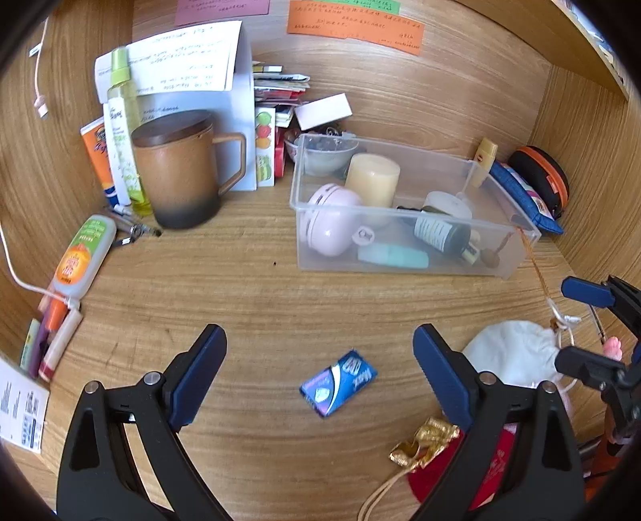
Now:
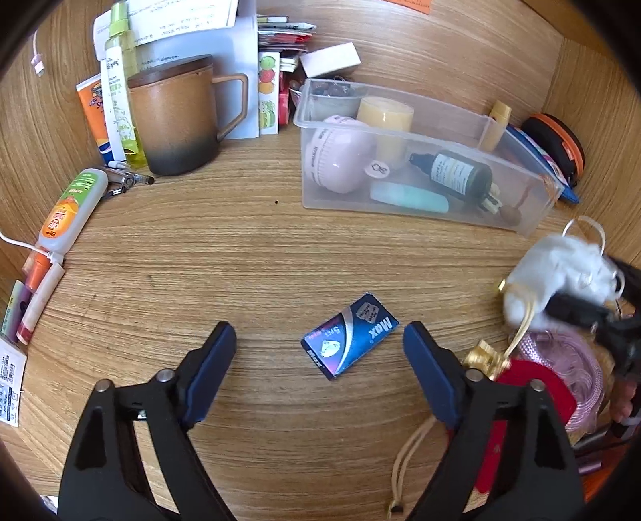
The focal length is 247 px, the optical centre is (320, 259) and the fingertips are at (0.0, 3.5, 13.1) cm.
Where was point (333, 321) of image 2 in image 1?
[324, 372]
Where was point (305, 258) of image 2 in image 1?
[301, 317]
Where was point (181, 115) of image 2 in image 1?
[185, 177]
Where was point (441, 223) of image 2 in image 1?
[422, 277]
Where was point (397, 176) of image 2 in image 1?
[383, 233]
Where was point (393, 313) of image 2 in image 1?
[373, 364]
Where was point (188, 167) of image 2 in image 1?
[193, 223]
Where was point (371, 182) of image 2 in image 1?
[358, 245]
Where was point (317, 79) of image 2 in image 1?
[311, 134]
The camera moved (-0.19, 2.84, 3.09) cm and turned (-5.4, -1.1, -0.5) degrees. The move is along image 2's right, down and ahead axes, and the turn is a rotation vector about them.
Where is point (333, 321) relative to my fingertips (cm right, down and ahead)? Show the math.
Same point in image 1: (324, 372)
Lens distortion: too large to triangulate
Estimated depth ≈ 12.8 cm
Right of the camera = (x − centre x) × depth / focal length = (333 − 320) × 12.8 / 247 = 0.7 cm
Down from the camera = (y − centre y) × depth / focal length = (321 − 259) × 12.8 / 247 = 3.2 cm
From the fingertips = (right, down, depth) − fingertips = (0.7, 3.2, 12.8) − (0.0, 3.5, 13.1) = (0.7, -0.3, -0.3) cm
Is that point where the fingertips would close? yes
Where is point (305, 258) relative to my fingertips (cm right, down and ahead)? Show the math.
Same point in image 1: (301, 317)
Lens distortion: small
Corrected for the turn = (301, 317) rotated by (5.4, 1.1, 0.5) degrees = (306, 293)
Shift in y = 293 − 258 = 35 px
Pixels from centre = 293 − 259 = 34 px
Depth = (focal length × move down − pixels from centre × move ahead) / shift = (247 × 2.84 − 34 × 3.09) / 35 = (701.48 − 105.06) / 35 = 596.42 / 35 = 17.0 cm
Right of the camera = (x − centre x) × depth / focal length = (305 − 320) × 17.0 / 247 = -1.0 cm
Down from the camera = (y − centre y) × depth / focal length = (258 − 259) × 17.0 / 247 = -0.1 cm
From the fingertips = (right, down, depth) − fingertips = (-1.0, -0.1, 17.0) − (0.0, 3.5, 13.1) = (-1.0, -3.6, 3.9) cm
Is that point where the fingertips would close? no
